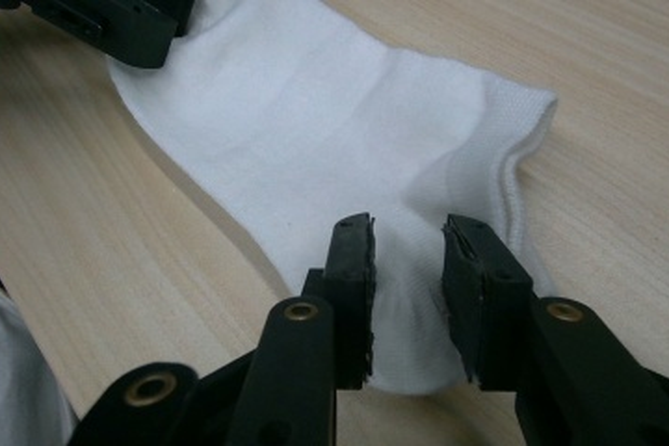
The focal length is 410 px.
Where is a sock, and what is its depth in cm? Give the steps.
Location: (333, 119)
Endpoints: (259, 244), (462, 64)
Apparent size = √((462 - 259)² + (244 - 64)²) = 271 px
True size ≈ 7.9 cm
Distance from the camera = focal length · true size / apparent size = 410 · 7.9 / 271 = 12.0 cm
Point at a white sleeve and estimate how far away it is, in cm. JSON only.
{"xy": [8, 381], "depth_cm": 15.3}
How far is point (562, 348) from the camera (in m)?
0.058
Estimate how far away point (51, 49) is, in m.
0.185
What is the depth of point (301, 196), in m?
0.117
